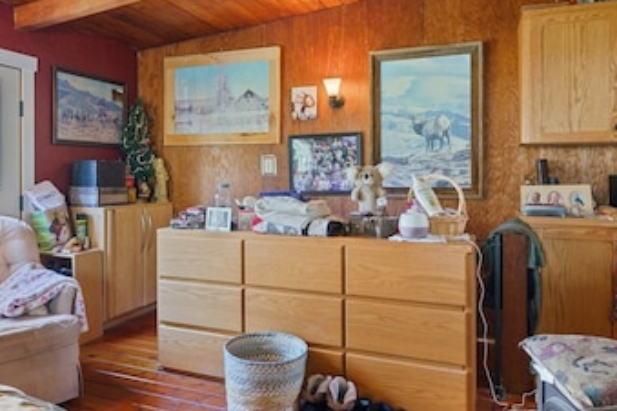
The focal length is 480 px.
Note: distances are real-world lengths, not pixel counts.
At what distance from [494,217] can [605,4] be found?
4.60 feet

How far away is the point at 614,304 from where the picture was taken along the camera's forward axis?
9.18ft

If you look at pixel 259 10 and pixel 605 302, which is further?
pixel 259 10

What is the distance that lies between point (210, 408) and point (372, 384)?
2.70 ft

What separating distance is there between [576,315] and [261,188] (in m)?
2.28

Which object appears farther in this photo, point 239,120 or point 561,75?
point 239,120

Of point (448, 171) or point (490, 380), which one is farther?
point (448, 171)

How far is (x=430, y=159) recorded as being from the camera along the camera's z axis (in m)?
3.53

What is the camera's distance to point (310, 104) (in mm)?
3798

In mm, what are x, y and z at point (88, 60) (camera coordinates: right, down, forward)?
(-1809, -1179, 3716)

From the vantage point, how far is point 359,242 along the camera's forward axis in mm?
2474

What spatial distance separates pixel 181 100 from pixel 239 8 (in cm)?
101

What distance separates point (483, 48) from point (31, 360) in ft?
10.9

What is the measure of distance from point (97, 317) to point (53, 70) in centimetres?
186

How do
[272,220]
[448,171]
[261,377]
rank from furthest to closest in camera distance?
[448,171] > [272,220] > [261,377]

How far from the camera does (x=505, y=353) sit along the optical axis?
2934 mm

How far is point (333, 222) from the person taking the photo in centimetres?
261

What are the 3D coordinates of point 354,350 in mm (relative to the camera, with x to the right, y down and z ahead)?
(206, 720, 2500)

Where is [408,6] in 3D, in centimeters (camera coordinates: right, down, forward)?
(69, -145, 355)

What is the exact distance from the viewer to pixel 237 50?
3.93 meters

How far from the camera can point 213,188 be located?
161 inches

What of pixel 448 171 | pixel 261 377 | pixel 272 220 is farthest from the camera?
pixel 448 171

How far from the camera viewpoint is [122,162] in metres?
3.83
